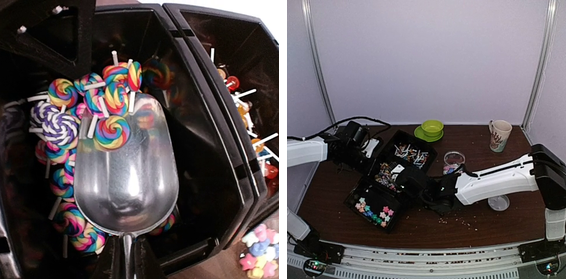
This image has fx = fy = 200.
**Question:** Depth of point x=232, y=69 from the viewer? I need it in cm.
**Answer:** 20.6cm, roughly.

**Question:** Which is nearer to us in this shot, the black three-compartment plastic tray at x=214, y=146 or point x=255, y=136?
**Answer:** It looks like the black three-compartment plastic tray at x=214, y=146 is nearer.

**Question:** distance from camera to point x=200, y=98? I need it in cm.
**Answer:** It's roughly 10.0cm from the lens.

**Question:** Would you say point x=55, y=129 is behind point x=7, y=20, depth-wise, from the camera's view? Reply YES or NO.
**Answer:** YES

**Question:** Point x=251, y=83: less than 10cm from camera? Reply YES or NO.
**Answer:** NO

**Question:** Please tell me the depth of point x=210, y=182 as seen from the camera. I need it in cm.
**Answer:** Roughly 10.9cm from the viewpoint.

